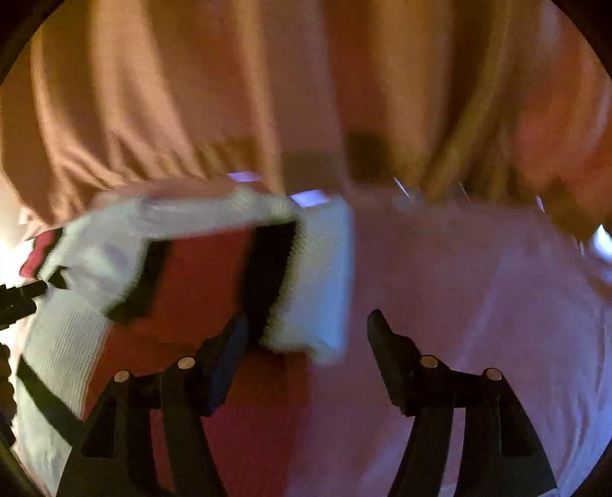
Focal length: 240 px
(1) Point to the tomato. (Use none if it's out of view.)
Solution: none
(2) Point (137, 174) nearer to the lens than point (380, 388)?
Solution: No.
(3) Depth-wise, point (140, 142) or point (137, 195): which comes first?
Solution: Point (140, 142).
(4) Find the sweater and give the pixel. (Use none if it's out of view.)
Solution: (199, 275)
